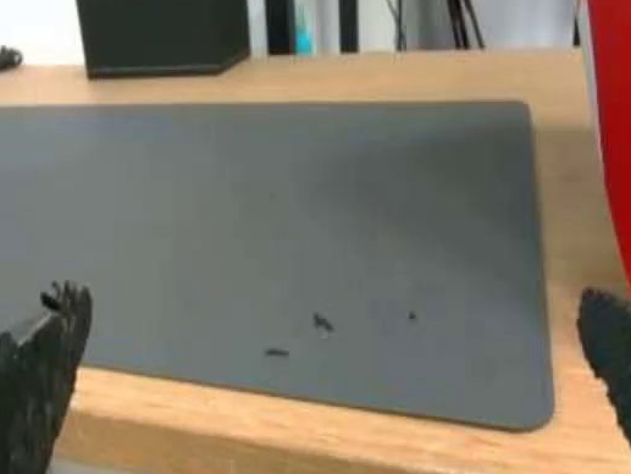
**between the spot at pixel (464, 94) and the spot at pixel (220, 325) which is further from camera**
The spot at pixel (464, 94)

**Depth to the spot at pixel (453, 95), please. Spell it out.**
Sixty-three centimetres

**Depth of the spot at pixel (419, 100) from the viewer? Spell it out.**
Sixty-two centimetres

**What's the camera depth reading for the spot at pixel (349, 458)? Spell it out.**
Twenty-four centimetres

